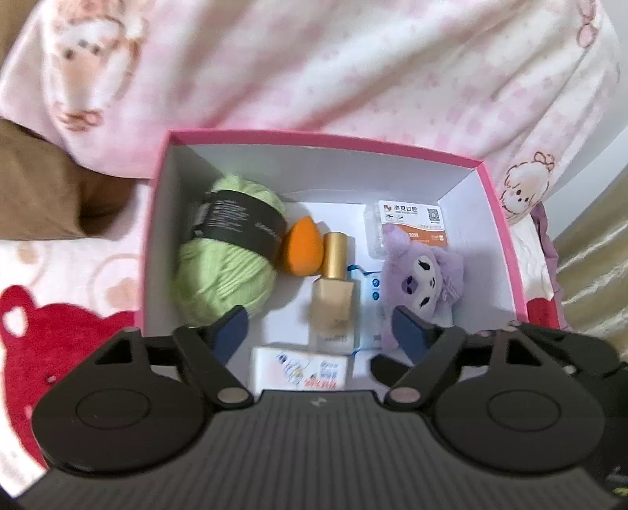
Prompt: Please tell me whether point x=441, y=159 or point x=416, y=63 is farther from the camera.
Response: point x=441, y=159

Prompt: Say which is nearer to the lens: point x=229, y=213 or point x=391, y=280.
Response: point x=229, y=213

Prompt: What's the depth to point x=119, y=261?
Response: about 23.2 cm

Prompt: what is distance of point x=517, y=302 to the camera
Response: about 20.7 cm

